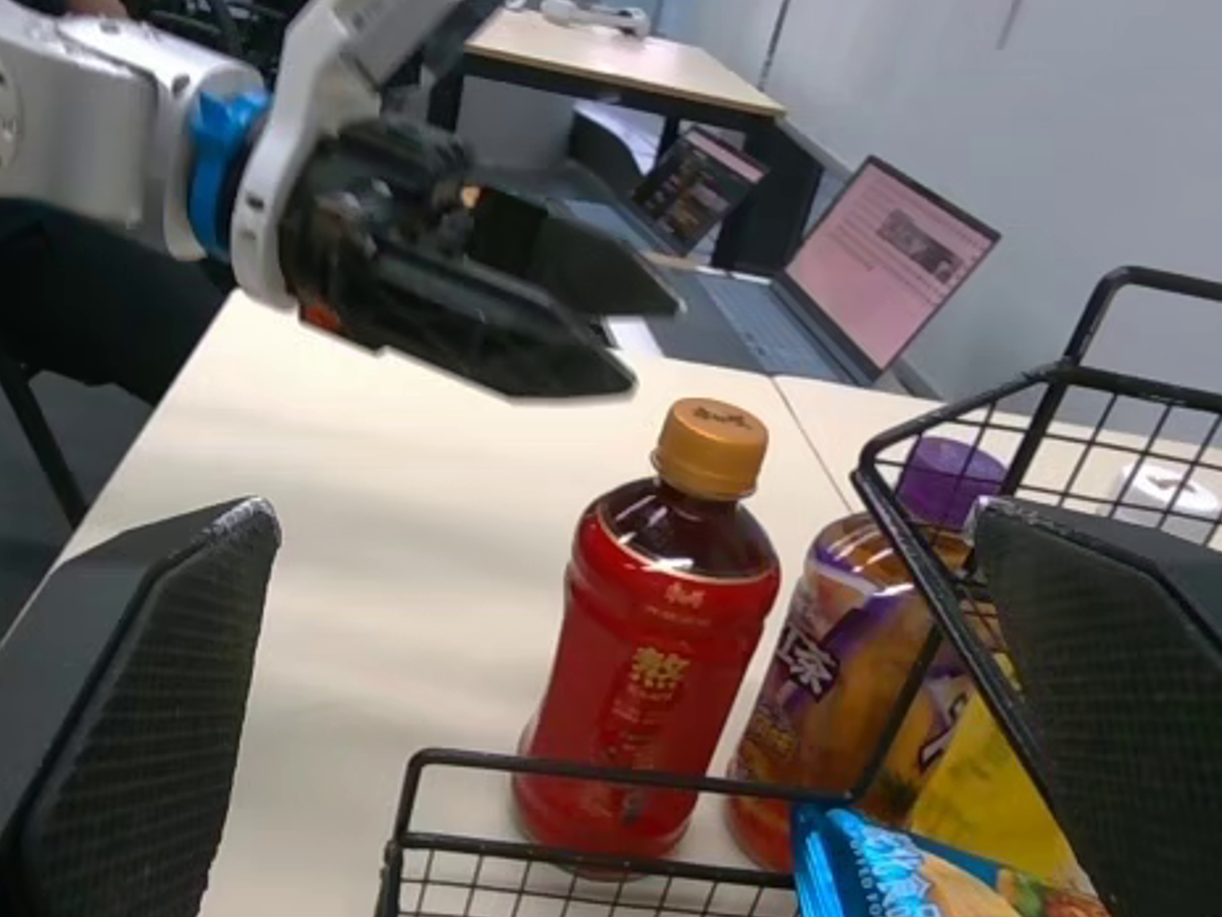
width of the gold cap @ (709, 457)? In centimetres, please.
3 cm
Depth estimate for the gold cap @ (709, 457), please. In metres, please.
0.29 m
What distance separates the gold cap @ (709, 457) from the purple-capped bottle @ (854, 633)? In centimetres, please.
8 cm
